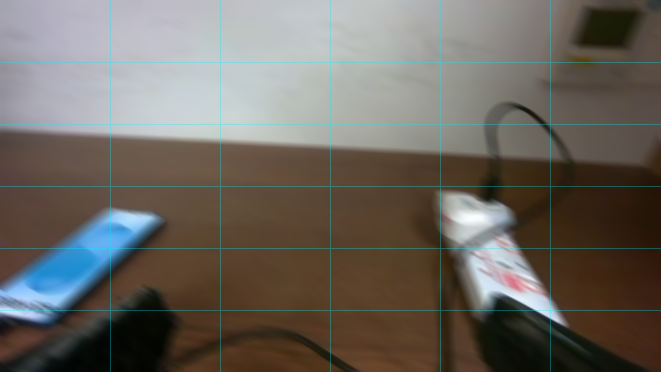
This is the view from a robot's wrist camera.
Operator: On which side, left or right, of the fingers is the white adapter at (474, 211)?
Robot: Right, judging by the image.
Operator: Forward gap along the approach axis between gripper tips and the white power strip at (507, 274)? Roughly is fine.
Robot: 18 cm in the pointing direction.
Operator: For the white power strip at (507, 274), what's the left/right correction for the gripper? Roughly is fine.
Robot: 17 cm right or so.
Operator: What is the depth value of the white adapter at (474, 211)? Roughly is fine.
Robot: Depth: 35 cm.
